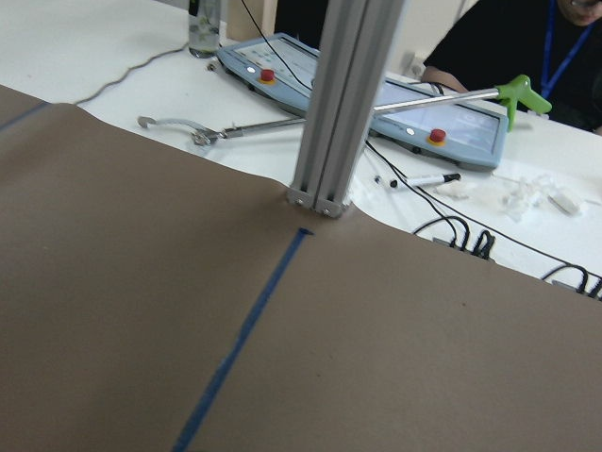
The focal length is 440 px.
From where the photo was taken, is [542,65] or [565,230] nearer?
[565,230]

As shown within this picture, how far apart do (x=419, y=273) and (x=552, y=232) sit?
1.279ft

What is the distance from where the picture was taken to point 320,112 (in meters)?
0.421

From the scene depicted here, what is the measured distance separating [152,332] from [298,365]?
0.127 m

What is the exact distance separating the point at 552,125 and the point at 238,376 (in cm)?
99.2

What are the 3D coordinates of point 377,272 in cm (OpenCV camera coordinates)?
(8.1, 4.9, 46.0)

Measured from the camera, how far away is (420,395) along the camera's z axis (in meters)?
0.367

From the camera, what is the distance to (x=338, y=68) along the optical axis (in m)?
0.387

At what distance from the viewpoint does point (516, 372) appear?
1.305ft

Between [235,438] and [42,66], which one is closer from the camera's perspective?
[235,438]

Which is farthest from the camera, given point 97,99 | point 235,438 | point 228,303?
point 97,99

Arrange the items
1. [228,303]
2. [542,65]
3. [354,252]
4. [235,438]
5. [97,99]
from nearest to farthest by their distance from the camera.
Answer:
[235,438] → [228,303] → [354,252] → [97,99] → [542,65]

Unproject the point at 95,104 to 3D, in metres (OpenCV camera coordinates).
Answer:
(-0.372, -0.221, 0.791)

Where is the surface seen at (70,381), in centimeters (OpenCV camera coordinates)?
(-17.5, 11.8, 33.2)

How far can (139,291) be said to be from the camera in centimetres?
39.9

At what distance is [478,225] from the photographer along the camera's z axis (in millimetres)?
708

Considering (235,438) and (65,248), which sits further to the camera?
(65,248)

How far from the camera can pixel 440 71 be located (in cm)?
124.9

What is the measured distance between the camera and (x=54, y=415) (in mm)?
313

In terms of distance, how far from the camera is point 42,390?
0.325 metres

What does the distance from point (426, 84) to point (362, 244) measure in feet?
2.289

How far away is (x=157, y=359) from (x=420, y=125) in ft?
2.233

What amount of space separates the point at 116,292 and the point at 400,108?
0.652 metres
